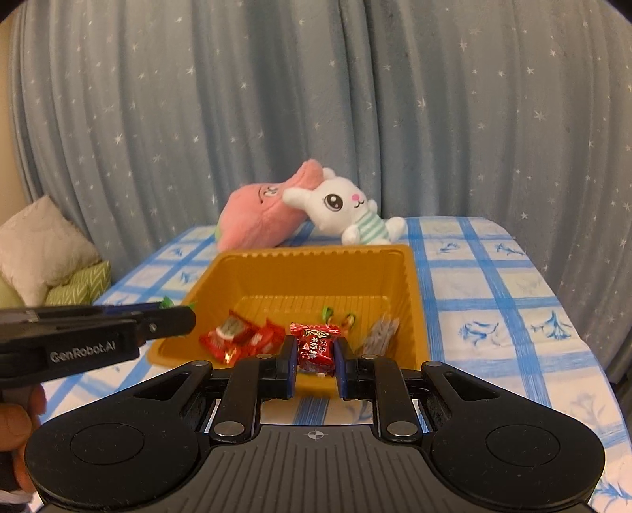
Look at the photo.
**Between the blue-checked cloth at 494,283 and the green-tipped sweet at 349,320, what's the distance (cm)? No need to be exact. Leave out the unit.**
23

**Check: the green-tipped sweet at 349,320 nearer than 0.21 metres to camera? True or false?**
False

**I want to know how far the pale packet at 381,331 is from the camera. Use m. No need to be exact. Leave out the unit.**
0.29

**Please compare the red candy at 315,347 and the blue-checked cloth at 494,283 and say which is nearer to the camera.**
red candy

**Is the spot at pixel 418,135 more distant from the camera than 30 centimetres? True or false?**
True

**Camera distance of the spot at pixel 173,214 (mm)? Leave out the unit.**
833

